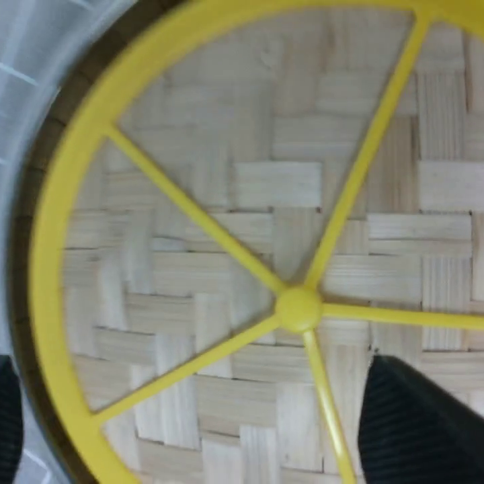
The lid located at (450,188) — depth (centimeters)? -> About 19 cm
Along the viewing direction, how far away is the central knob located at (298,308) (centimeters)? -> About 20 cm
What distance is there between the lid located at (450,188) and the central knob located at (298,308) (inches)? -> About 2 in
